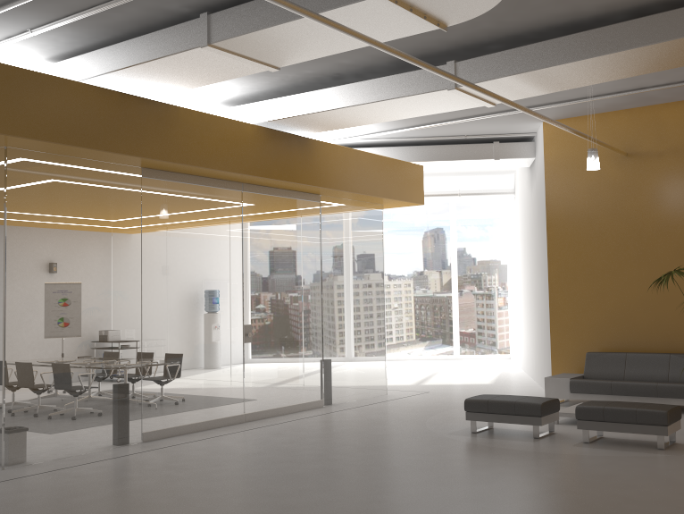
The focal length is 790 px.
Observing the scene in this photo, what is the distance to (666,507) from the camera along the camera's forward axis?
594 centimetres

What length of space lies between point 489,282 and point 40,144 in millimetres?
14511

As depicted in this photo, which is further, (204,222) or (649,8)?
(204,222)

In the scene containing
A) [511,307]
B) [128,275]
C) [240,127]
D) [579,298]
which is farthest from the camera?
[511,307]

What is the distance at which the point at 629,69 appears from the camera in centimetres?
840

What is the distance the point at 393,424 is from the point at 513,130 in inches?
231

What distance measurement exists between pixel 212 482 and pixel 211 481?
4 cm

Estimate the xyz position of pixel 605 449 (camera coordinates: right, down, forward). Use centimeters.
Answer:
(279, 203, 825)

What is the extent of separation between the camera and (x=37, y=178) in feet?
28.2

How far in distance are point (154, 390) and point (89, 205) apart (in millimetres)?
2348

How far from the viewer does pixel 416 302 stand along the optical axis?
2106 cm

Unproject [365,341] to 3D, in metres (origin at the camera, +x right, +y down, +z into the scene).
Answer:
(0.40, 1.40, 13.19)

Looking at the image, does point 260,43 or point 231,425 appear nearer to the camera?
point 260,43

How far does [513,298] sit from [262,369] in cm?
966

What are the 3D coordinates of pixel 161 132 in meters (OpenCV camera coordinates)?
(-2.10, -1.45, 9.33)

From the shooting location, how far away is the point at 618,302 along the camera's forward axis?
39.6 ft

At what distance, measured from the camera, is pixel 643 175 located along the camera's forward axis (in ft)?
39.0

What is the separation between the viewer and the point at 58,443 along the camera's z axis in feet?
28.4

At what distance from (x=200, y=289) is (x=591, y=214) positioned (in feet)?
20.4

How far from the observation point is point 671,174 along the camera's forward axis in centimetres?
1163

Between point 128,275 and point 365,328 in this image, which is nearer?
point 128,275

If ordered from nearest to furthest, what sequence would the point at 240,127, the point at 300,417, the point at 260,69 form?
the point at 260,69 → the point at 240,127 → the point at 300,417

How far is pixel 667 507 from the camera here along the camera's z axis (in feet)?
19.5
